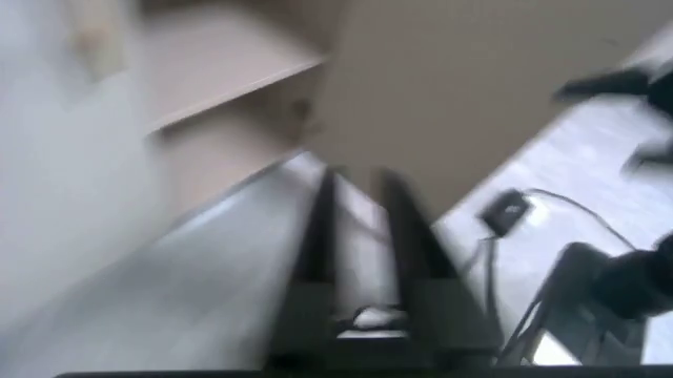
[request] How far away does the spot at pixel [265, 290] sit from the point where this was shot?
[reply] The spot at pixel [265, 290] has a depth from the camera of 80.2cm.
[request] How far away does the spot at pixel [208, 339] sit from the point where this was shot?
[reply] The spot at pixel [208, 339] has a depth from the camera of 70.8cm.
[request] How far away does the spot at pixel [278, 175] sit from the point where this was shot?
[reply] The spot at pixel [278, 175] has a depth from the camera of 94.6cm.
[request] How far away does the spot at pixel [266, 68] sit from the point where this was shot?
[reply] The spot at pixel [266, 68] has a depth from the camera of 62.5cm.
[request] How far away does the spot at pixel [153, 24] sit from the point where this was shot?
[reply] The spot at pixel [153, 24] has a depth from the camera of 58.9cm.
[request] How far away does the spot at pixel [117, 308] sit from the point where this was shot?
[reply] The spot at pixel [117, 308] has a depth from the camera of 66.8cm.
